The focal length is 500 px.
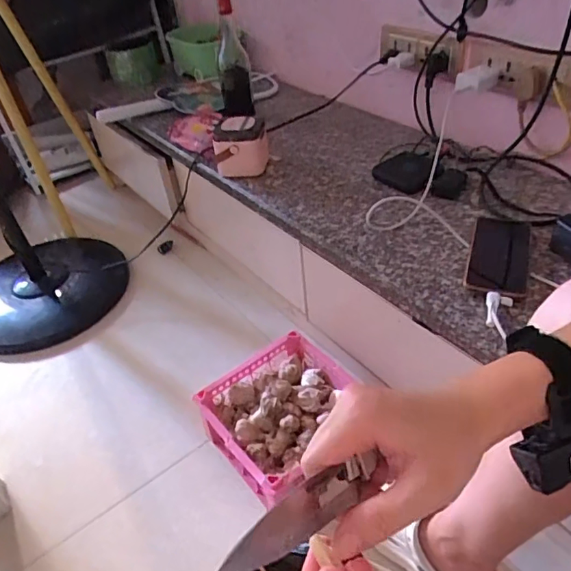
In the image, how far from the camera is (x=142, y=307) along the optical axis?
1.172m

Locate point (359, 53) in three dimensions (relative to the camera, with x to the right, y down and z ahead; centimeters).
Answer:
(15.9, -50.2, 107.4)

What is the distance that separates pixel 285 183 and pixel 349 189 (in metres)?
0.121

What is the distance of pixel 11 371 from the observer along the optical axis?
107.7 cm

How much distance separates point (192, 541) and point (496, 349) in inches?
21.41

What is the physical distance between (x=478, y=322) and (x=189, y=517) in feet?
1.792

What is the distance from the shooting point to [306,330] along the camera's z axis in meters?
1.064

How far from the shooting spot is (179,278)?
4.114 feet

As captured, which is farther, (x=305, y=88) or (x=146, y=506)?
(x=305, y=88)

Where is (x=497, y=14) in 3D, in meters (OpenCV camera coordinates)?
(0.348, -0.444, 0.817)

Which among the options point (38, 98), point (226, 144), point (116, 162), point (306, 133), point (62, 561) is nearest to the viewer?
point (62, 561)

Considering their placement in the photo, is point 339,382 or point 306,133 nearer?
point 339,382

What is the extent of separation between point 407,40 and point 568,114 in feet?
1.172

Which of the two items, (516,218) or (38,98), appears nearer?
(516,218)

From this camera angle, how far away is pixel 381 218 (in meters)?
0.811

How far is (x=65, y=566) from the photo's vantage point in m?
0.740

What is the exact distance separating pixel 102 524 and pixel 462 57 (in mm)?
1031

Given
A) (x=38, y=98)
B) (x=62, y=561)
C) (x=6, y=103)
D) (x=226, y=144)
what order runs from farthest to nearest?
1. (x=38, y=98)
2. (x=6, y=103)
3. (x=226, y=144)
4. (x=62, y=561)

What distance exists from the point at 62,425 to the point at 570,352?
0.917 m

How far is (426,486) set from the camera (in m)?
0.248

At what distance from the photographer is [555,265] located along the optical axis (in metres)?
0.676

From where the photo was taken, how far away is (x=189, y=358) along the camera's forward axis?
3.507ft

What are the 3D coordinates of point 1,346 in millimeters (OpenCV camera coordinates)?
(-630, 136, 1106)
